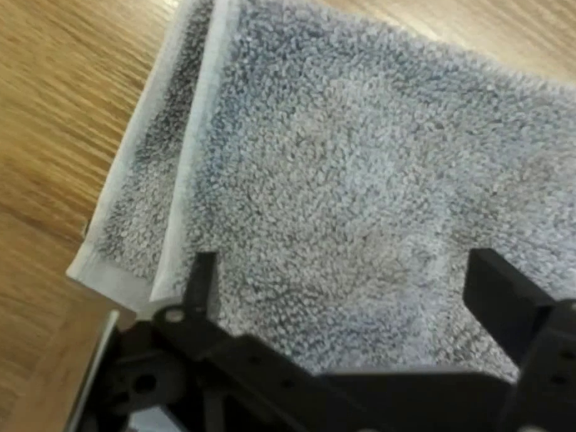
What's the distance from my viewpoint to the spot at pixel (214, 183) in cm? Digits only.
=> 18.4
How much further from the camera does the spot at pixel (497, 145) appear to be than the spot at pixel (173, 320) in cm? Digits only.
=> 8.5
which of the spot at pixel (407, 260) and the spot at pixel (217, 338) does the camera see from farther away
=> spot at pixel (407, 260)
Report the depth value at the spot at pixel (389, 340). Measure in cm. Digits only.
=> 19.8
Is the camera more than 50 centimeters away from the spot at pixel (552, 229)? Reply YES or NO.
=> NO
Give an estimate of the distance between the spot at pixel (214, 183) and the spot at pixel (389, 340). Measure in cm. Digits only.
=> 9.9
